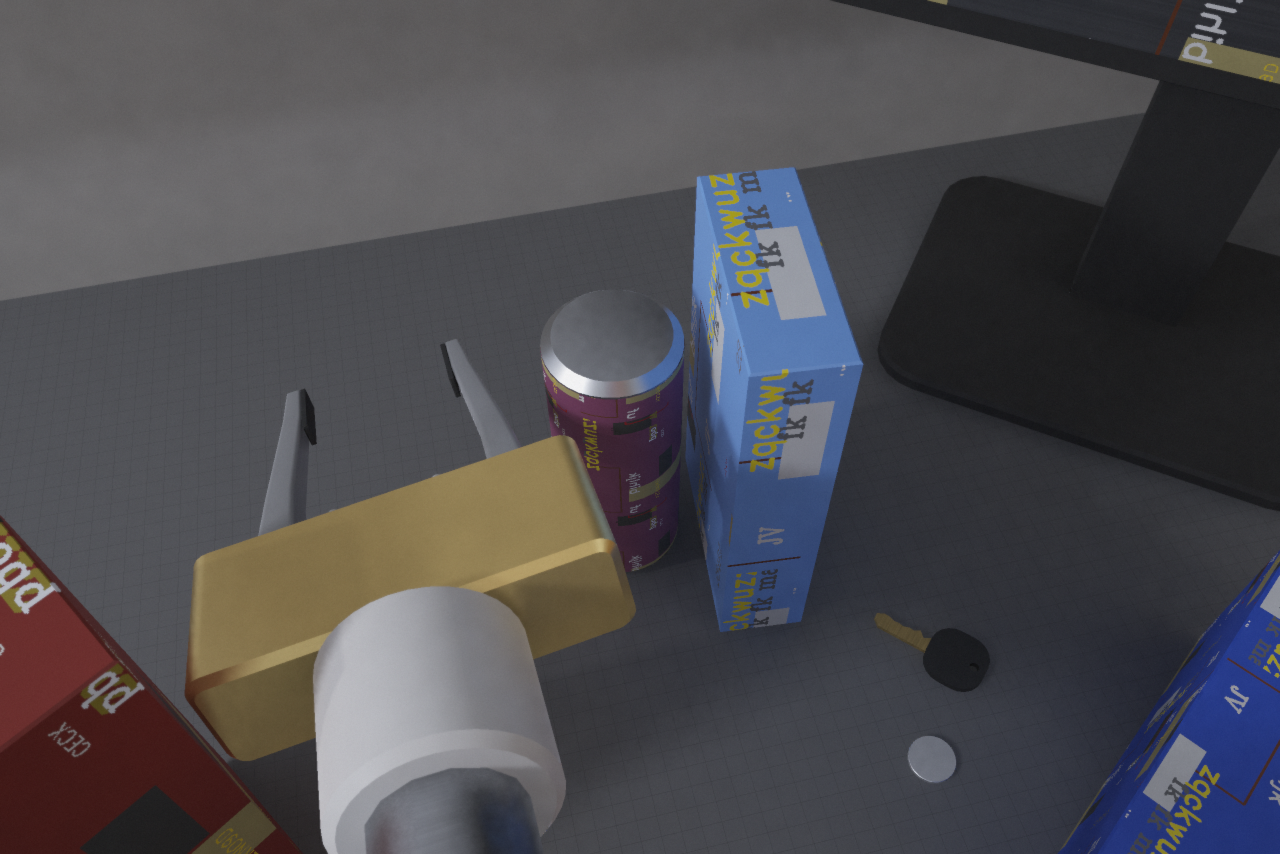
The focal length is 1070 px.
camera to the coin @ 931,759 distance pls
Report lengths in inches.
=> 16.8
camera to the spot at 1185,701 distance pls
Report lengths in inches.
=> 14.1
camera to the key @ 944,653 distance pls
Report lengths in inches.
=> 17.9
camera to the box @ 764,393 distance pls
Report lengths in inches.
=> 13.1
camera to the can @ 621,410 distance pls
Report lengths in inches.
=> 15.1
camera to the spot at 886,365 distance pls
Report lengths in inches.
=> 21.5
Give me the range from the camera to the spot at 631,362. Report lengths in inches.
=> 15.0
